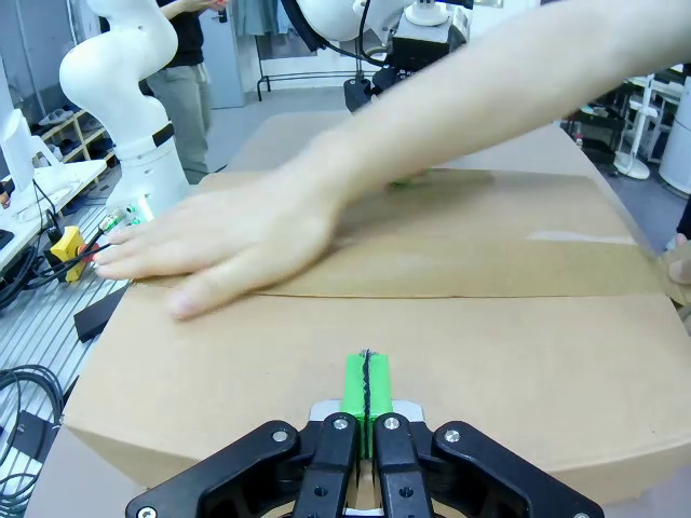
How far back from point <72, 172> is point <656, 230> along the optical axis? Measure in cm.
roughly 93.5 cm
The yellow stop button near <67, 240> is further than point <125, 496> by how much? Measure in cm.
roughly 37.9 cm
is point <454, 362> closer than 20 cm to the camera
yes
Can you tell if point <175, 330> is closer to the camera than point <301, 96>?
yes
